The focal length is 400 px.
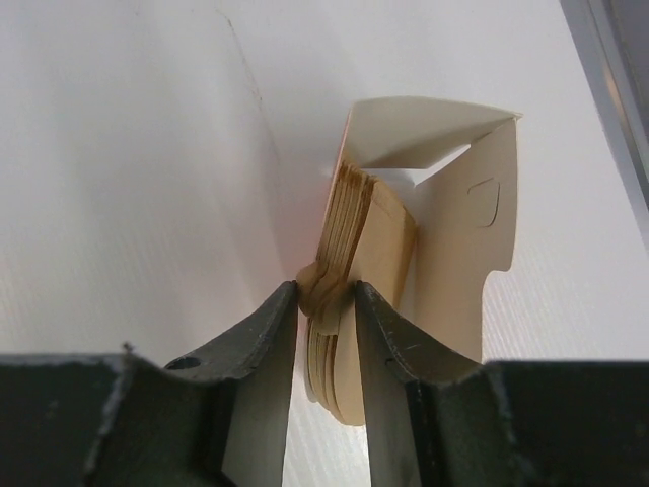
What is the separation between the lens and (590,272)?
0.265 metres

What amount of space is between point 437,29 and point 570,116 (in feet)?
0.356

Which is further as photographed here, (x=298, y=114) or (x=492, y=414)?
(x=298, y=114)

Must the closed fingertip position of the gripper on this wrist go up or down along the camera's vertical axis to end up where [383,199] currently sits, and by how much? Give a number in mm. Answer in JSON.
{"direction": "up", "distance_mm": 37}

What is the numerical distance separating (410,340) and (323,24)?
22.2cm

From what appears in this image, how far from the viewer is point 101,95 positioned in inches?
8.79

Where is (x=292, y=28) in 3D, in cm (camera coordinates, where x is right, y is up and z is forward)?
(-2.2, 13.3, 24.1)

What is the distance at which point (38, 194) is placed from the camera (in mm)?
216

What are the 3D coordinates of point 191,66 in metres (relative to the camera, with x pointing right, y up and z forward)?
(-0.081, 0.105, 0.231)

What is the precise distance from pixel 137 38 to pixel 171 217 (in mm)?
107

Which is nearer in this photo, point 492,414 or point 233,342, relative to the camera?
point 492,414

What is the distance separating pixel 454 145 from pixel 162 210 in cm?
16.1

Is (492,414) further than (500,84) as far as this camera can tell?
No

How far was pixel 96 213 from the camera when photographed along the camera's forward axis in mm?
220

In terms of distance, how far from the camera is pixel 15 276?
21.2cm

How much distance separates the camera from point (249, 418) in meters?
0.063

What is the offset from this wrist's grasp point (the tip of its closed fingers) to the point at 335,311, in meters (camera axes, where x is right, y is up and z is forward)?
(0.004, -0.009, 0.006)

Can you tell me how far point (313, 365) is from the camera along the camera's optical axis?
0.170 meters

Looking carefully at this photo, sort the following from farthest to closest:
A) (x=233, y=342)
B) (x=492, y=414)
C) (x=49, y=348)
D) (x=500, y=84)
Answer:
1. (x=500, y=84)
2. (x=49, y=348)
3. (x=233, y=342)
4. (x=492, y=414)

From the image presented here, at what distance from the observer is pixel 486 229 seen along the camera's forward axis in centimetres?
16.4

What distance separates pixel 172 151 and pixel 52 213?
0.073m

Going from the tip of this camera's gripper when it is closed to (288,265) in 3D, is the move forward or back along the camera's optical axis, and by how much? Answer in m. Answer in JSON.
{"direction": "forward", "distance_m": 0.085}

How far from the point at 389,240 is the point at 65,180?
18.1cm

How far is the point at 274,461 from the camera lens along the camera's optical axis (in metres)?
0.092

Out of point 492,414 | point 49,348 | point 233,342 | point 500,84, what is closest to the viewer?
point 492,414

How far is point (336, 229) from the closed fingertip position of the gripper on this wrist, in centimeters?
2.4

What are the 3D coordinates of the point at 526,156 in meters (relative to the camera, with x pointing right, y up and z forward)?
(0.131, 0.059, 0.261)
